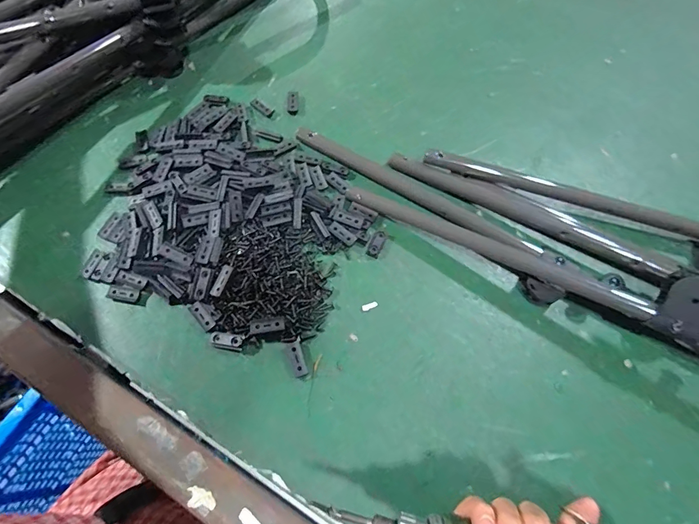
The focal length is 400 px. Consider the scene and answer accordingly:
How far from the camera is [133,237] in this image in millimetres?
428

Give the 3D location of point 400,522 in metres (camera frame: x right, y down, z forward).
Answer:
(0.033, 0.175, 0.269)

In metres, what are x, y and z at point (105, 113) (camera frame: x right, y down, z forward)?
(-0.346, -0.209, 0.536)

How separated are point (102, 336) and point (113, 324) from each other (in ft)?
0.052

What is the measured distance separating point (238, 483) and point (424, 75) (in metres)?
0.562

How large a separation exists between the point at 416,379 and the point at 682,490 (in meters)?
0.248

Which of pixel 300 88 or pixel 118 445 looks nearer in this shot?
pixel 118 445

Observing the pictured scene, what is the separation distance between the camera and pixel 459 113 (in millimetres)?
558

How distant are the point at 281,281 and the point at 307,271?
0.032 m

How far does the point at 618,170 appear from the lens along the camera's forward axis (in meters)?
0.532

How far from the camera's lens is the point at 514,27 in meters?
0.641

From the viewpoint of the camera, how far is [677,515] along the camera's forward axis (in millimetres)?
368

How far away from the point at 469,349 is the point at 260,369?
0.215 metres

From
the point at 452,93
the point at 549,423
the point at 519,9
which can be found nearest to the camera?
the point at 549,423

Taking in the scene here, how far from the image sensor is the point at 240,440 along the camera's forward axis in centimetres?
36.1

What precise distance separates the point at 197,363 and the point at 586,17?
772 mm

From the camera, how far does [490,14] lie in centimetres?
65.0

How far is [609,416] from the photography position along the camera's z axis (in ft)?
1.309

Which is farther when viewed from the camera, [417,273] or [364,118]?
[364,118]

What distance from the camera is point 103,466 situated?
19.44 inches

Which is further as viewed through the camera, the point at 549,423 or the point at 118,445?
the point at 549,423

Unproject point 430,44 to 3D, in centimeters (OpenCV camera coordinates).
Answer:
(12.1, -33.0, 61.2)

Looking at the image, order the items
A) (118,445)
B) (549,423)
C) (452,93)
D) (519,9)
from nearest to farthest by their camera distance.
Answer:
(118,445), (549,423), (452,93), (519,9)
